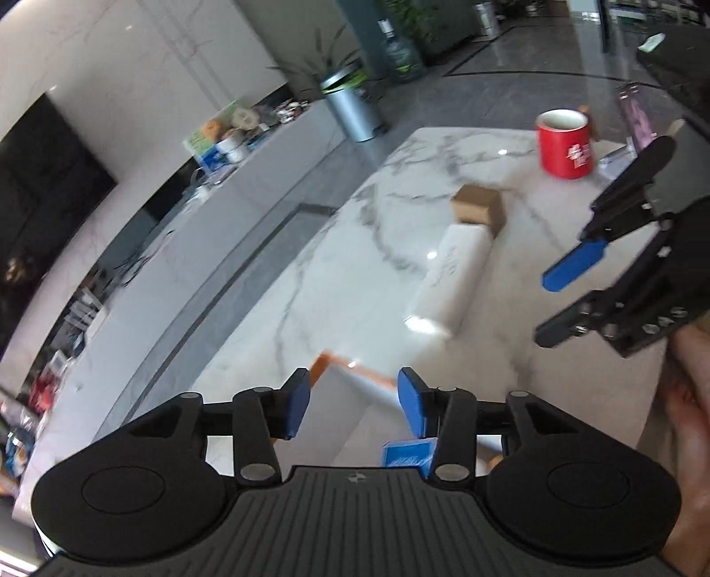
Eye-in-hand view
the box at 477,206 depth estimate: 39cm
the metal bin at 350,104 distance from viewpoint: 162cm
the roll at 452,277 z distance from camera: 38cm
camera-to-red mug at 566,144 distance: 37cm
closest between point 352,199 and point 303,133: point 352,199
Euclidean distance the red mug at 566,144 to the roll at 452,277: 28cm
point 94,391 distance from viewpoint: 129cm
